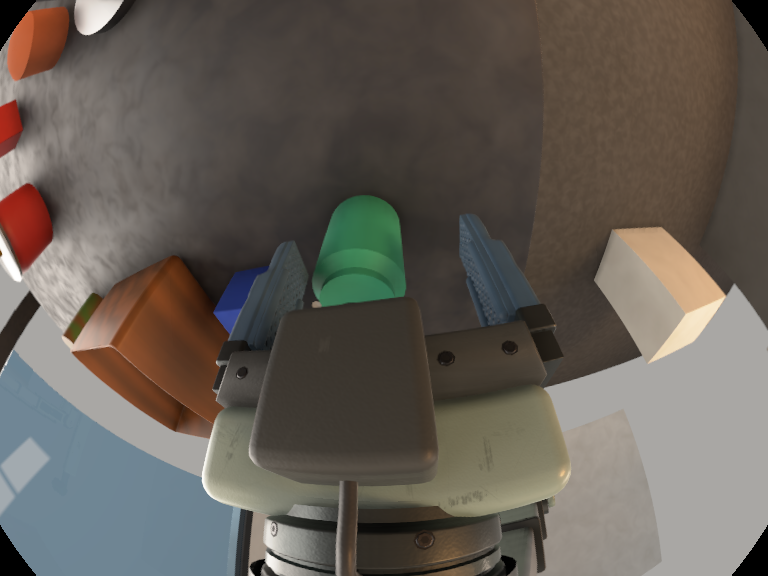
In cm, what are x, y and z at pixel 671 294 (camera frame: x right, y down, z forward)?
(121.3, 2.7, 68.5)

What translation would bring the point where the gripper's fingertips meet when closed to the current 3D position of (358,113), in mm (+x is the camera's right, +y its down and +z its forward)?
(-15, -100, 9)

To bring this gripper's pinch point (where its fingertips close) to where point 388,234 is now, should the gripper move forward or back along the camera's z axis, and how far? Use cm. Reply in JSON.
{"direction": "forward", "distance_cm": 2.0}

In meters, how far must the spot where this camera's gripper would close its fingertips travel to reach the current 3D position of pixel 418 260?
0.105

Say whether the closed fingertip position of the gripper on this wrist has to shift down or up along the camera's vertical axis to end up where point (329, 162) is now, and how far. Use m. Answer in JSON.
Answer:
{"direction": "up", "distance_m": 0.072}

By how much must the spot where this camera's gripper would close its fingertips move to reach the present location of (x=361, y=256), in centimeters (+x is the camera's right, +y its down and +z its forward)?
(-0.9, 0.7, -0.5)

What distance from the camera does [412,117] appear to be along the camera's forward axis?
16.8 centimetres

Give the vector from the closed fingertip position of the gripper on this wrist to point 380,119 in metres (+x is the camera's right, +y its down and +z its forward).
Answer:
(0.001, -0.096, 0.013)

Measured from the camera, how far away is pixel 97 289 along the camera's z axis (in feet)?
0.889

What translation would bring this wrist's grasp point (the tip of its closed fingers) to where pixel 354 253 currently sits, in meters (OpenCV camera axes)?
(-0.013, 0.005, -0.005)

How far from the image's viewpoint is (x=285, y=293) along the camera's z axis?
132 millimetres

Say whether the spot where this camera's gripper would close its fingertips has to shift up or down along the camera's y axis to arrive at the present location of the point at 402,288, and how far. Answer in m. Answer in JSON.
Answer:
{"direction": "down", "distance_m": 0.025}

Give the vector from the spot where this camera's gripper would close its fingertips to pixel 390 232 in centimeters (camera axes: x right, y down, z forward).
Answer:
(0.8, -1.3, 2.5)

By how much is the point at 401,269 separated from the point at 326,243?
0.171 feet

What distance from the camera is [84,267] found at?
0.239m

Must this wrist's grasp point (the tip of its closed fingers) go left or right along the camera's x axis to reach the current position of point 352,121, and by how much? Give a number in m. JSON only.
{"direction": "left", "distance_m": 0.019}

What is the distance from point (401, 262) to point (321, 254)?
2.00 inches

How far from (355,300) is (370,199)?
0.089 meters

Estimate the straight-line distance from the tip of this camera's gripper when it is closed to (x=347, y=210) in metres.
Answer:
0.055

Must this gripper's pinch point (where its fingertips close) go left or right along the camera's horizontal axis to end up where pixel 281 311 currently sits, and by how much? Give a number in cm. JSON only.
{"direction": "left", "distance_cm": 4.6}
